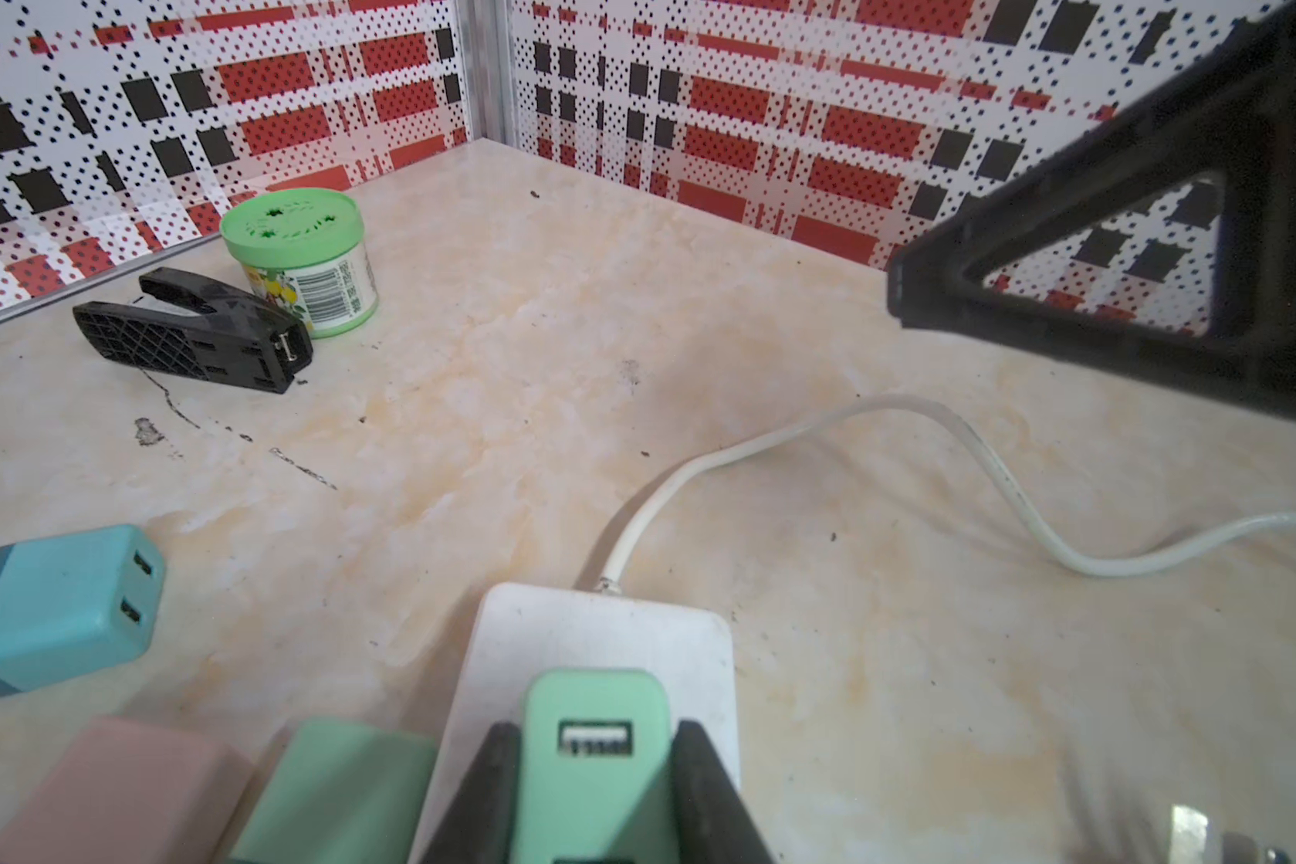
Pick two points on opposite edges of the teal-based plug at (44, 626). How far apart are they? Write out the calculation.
Physical size ≈ 4.4 cm
Edges: (24, 541), (57, 681)
Size in the image = √((57 − 24)² + (681 − 541)²) = 144 px
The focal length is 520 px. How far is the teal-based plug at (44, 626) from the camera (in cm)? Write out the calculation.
Distance = focal length × physical size / size in the image = 520 × 4.4 / 144 = 15.9 cm
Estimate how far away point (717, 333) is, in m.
0.310
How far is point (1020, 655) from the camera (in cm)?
18.8
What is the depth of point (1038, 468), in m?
0.248
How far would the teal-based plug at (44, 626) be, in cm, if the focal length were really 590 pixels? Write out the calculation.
Distance = focal length × physical size / size in the image = 590 × 4.4 / 144 = 18.0 cm
